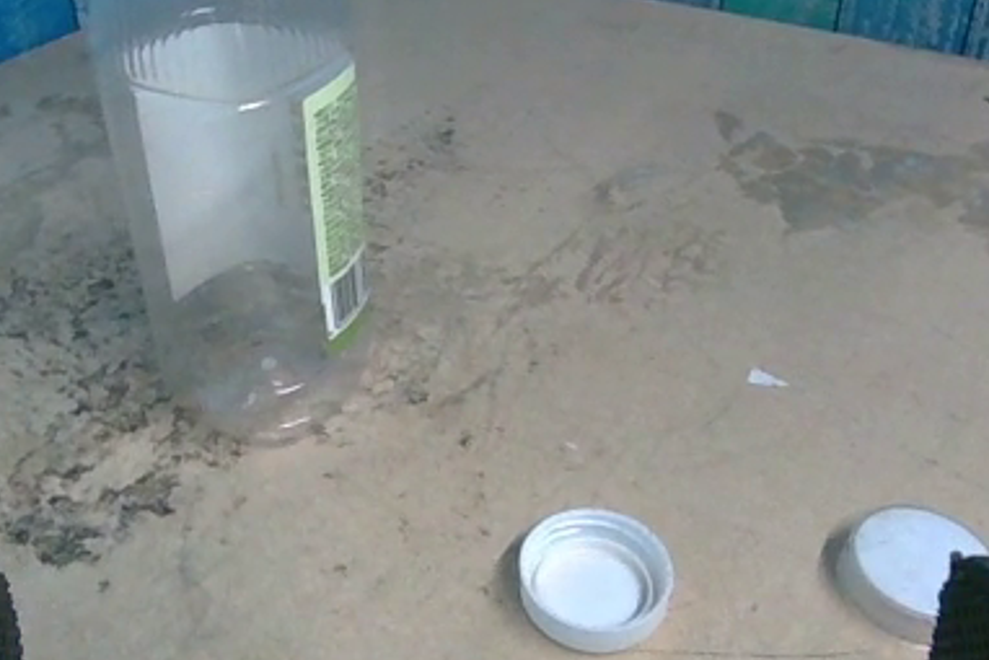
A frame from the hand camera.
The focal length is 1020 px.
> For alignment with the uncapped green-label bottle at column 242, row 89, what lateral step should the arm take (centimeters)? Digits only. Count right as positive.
-5.9
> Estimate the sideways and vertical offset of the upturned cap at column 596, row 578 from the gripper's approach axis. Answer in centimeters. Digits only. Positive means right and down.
3.4, 12.7
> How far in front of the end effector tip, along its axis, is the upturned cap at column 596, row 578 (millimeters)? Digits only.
136
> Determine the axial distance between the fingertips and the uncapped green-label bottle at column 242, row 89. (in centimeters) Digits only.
18.0
